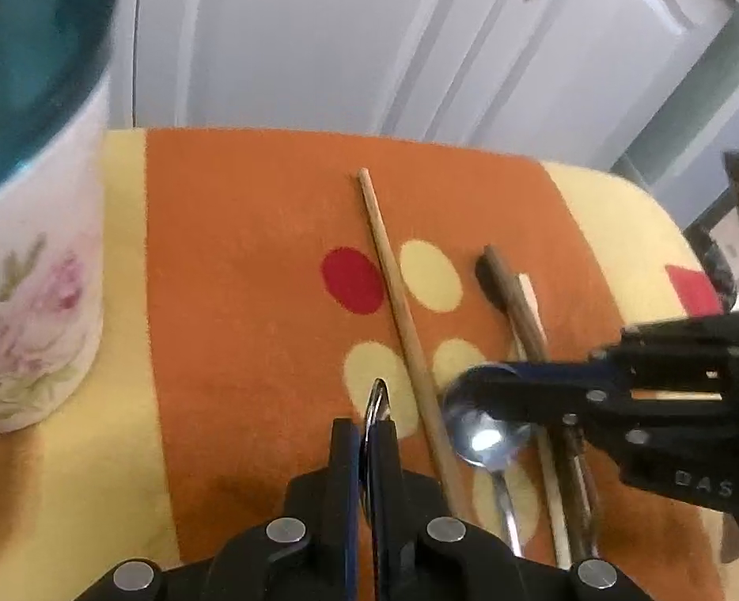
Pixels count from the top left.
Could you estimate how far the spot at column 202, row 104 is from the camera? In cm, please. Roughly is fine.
60

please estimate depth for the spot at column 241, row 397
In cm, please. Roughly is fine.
17

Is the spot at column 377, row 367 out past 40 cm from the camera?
No

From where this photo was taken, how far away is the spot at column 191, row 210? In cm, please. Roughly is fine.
21

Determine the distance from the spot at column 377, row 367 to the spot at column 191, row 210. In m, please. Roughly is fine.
0.11

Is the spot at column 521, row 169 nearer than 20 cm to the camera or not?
No

